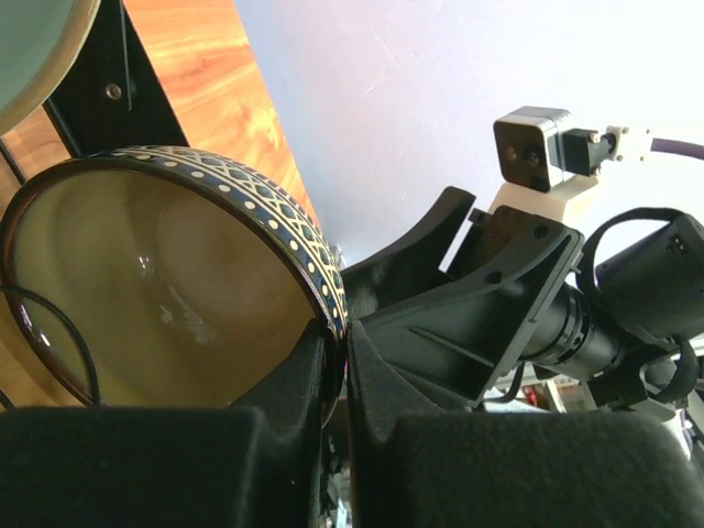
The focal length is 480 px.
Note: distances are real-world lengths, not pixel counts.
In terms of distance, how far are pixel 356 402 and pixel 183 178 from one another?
0.070m

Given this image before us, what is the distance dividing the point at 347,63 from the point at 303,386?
55.7 cm

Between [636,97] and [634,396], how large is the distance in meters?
0.426

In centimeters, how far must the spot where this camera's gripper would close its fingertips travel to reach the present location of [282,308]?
2.3

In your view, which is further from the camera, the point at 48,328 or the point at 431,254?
the point at 431,254

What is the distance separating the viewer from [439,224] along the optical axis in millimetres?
286

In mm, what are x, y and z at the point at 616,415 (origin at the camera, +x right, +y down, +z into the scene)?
(19, 11, 35)

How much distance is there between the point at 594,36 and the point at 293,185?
38.8cm

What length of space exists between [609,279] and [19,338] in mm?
299

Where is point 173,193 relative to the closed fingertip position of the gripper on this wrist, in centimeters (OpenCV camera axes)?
(-5.3, -4.3, 0.3)

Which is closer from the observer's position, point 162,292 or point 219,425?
point 219,425

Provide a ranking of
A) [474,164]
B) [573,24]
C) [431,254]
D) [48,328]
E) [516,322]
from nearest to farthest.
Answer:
[48,328] < [516,322] < [431,254] < [573,24] < [474,164]

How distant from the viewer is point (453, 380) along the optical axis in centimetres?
24.3

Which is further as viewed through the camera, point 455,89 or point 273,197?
point 455,89

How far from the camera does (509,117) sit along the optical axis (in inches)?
10.79

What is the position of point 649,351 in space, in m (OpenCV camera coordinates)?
(0.190, 0.056, 0.306)

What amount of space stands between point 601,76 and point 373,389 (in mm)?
619

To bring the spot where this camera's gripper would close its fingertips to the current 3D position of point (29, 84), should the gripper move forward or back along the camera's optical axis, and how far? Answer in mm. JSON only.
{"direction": "back", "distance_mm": 42}

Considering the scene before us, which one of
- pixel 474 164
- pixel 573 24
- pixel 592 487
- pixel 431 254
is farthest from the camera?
pixel 474 164

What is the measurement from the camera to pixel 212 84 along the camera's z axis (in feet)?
1.313

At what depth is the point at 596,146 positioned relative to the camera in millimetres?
251

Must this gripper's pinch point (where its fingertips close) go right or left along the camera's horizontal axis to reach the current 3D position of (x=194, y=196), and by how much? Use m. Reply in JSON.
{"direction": "left", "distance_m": 0.046}

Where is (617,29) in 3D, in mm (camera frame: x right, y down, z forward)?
(303, -268, 548)

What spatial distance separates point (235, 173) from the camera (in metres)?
0.127

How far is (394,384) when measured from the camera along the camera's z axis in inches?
3.60

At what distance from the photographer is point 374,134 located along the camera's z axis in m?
0.621

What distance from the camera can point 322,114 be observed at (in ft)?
2.003
